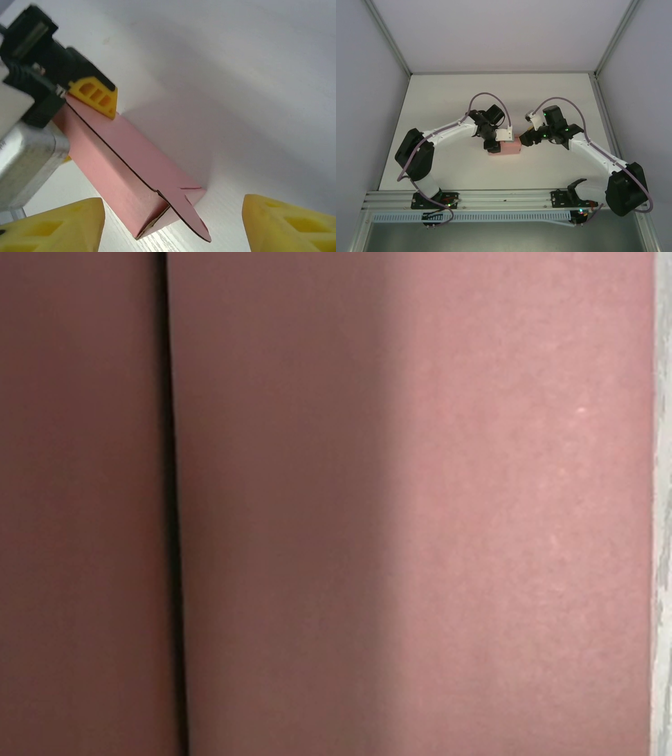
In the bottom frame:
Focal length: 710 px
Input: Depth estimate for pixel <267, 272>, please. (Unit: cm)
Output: 5.9 centimeters.
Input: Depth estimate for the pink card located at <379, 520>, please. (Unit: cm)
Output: 5.7 centimeters.
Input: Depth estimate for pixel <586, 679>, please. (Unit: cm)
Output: 5.8 centimeters.
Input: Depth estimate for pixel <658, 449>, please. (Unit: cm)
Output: 15.0 centimeters.
